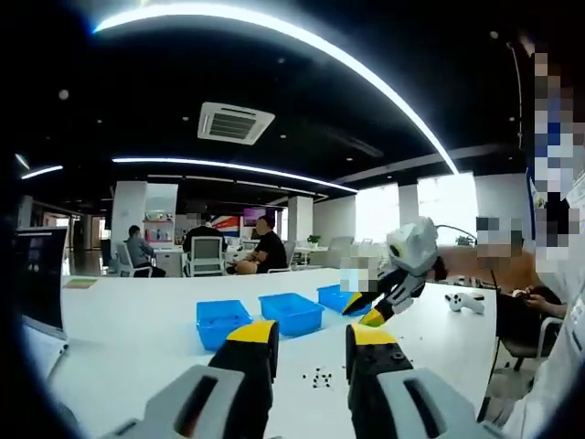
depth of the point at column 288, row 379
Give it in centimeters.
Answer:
Depth: 25.1 cm.
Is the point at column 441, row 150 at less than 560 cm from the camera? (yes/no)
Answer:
yes
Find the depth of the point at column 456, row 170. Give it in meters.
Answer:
It's about 3.249 m away.
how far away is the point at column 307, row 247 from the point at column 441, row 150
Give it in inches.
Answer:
roughly 138.9 in
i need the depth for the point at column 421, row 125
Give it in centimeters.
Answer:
Around 199.1 cm.
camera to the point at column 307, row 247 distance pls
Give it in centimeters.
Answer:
It's about 448.2 cm away.
